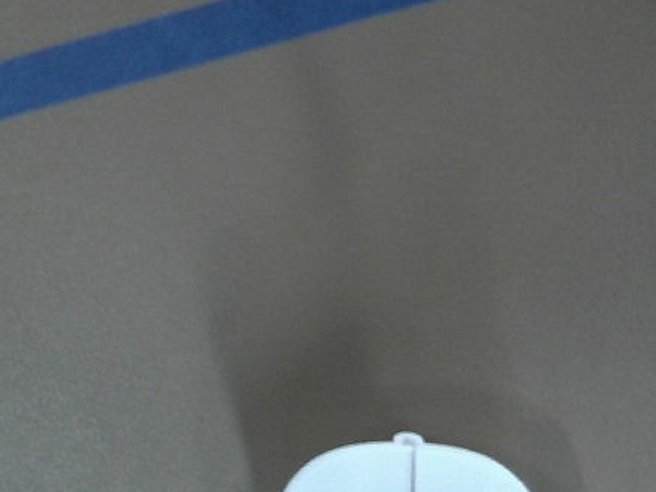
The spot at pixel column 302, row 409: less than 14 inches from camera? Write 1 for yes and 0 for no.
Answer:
1
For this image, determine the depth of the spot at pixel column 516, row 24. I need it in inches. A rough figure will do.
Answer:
5 inches.
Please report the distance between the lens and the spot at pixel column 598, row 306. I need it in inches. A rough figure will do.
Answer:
6 inches.
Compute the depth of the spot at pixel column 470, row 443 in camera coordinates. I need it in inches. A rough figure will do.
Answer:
6 inches.
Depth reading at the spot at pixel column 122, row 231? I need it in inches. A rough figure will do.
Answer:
6 inches.
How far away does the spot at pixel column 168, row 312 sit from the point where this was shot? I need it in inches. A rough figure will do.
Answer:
6 inches.
